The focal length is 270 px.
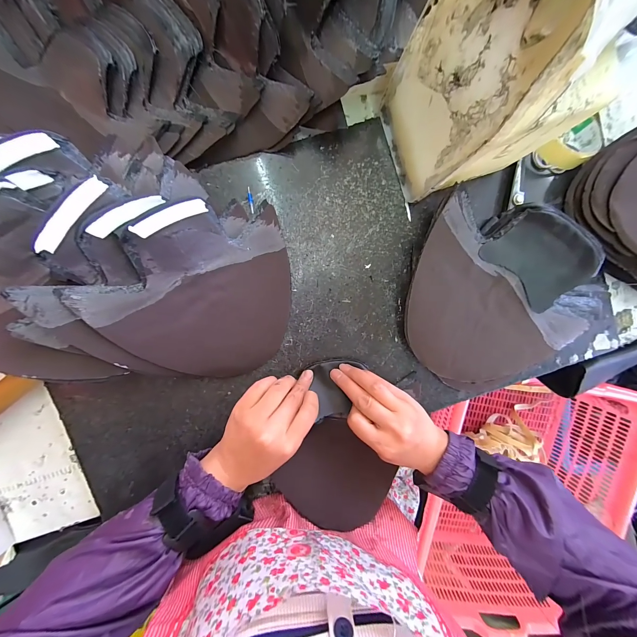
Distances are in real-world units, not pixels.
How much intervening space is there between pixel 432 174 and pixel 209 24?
24.8cm

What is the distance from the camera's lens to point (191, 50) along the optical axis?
255 mm

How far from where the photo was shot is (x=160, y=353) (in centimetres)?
26.1

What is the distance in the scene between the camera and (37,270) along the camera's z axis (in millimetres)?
227

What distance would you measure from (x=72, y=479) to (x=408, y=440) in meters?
0.387

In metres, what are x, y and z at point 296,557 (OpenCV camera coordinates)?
(-0.016, 0.170, 0.191)

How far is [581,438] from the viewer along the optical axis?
1.984 ft

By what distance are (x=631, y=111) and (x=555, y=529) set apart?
0.490 m

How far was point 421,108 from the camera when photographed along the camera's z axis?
245mm

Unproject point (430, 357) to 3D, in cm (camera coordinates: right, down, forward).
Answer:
(12.1, 4.2, 28.8)

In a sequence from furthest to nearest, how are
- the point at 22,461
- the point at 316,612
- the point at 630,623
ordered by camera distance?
the point at 22,461 → the point at 630,623 → the point at 316,612

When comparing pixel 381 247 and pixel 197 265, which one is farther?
pixel 381 247

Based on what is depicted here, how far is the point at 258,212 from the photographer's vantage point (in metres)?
0.288

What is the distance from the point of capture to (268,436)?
0.769ft

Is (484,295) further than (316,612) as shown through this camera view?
Yes

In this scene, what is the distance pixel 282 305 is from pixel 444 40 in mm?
252

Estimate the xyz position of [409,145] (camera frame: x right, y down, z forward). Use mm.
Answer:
(94, -178, 277)

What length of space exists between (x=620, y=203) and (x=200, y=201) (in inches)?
16.55

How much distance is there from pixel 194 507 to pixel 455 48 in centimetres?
41.3

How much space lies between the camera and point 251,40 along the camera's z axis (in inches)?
9.45

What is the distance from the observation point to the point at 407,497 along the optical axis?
0.421 meters

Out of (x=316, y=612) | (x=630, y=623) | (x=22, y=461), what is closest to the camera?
(x=316, y=612)
